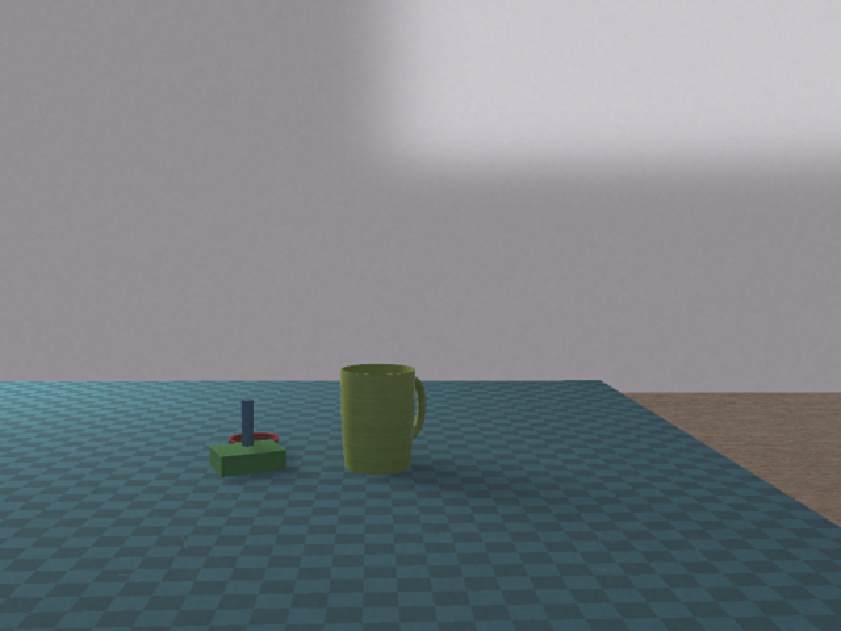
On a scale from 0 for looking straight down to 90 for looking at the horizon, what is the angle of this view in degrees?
85
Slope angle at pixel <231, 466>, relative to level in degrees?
90
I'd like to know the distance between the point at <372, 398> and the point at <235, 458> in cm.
14.6
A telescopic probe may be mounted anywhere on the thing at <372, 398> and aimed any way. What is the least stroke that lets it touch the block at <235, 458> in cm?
5.7
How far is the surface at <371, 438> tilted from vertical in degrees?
3
